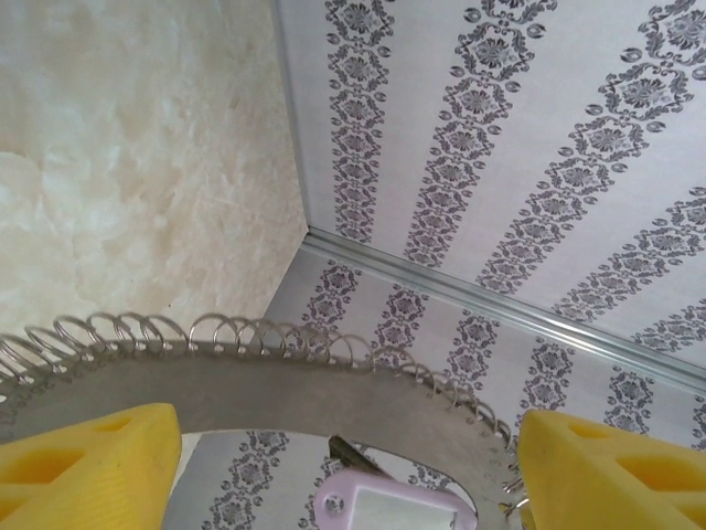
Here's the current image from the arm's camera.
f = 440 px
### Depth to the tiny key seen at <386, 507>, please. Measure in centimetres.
12.7 cm

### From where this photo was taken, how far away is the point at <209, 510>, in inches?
26.0 in

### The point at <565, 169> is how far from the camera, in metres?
0.485 m

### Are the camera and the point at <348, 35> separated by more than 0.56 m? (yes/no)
No

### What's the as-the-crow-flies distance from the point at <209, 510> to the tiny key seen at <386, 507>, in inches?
25.6 in

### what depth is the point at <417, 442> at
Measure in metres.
0.141 m

